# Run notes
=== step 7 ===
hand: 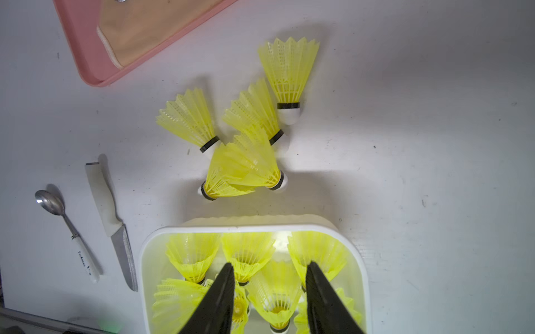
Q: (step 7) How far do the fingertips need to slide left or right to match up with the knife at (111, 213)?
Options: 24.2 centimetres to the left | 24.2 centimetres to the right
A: 24.2 centimetres to the left
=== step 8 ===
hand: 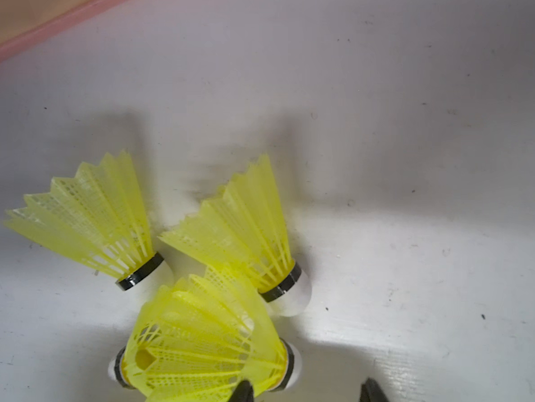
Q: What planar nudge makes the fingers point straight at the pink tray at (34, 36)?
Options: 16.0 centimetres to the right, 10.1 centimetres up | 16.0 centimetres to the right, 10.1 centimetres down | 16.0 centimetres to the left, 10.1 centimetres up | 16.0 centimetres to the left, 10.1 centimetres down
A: 16.0 centimetres to the left, 10.1 centimetres up
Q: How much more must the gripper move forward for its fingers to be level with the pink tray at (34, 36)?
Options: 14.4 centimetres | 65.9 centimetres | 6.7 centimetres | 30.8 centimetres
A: 14.4 centimetres
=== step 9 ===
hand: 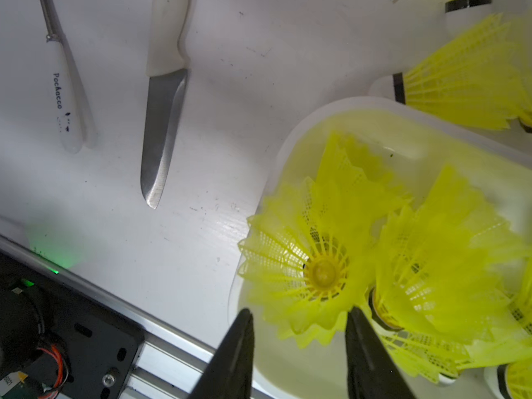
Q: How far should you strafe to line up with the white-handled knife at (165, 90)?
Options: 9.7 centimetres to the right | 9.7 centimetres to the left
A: 9.7 centimetres to the left
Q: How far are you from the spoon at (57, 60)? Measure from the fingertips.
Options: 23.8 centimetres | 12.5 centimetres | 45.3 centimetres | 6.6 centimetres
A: 23.8 centimetres
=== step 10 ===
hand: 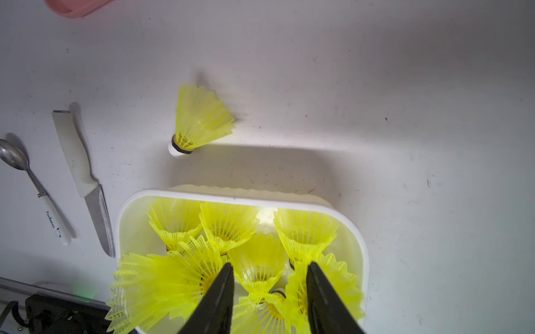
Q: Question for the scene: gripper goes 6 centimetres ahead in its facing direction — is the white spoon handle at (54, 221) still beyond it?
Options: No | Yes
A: Yes
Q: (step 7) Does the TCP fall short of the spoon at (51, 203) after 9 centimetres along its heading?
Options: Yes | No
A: Yes
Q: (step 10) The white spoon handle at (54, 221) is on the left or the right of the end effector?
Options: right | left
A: left
